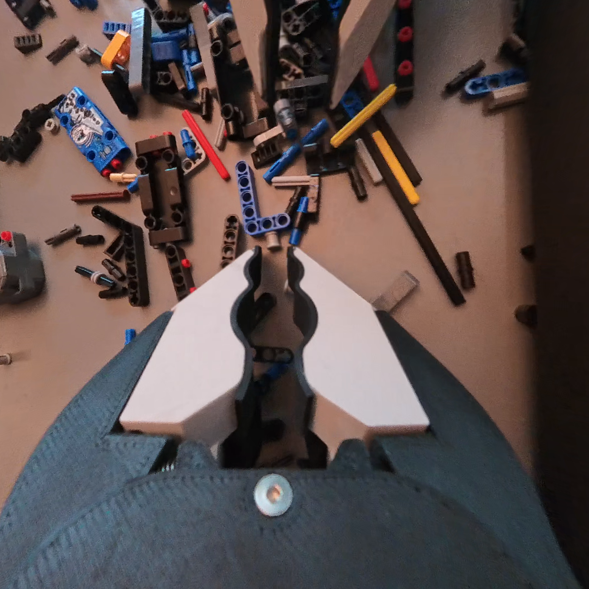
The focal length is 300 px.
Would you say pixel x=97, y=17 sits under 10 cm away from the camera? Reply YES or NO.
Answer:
NO.
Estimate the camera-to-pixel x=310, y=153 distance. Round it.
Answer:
15 cm.
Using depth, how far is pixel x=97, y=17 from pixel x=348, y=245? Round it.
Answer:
22 cm.
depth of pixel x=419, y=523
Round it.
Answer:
5 cm.
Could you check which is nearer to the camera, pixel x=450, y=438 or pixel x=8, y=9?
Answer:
Pixel x=450, y=438.
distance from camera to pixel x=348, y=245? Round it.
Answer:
15 cm.
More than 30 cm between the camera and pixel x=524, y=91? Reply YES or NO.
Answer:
NO.
